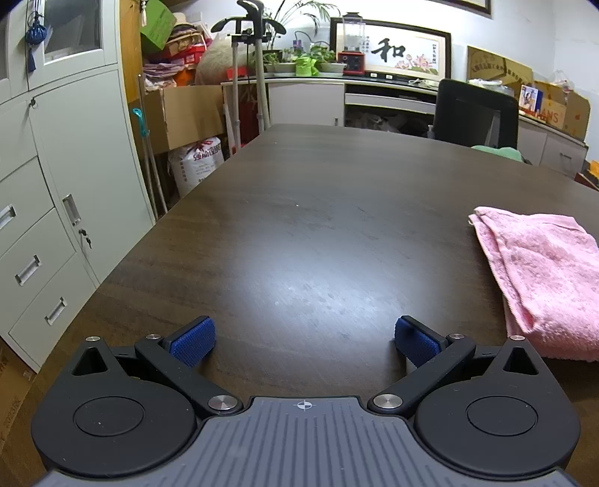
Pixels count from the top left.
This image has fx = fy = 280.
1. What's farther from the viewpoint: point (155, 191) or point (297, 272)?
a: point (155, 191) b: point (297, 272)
a
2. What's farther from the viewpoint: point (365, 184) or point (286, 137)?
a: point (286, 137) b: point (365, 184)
a
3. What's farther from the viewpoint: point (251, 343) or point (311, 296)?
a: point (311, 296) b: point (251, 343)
a
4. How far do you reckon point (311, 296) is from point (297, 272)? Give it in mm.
25mm
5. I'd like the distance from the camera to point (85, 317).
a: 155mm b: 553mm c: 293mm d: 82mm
a
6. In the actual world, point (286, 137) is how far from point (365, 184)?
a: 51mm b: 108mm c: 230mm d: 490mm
c
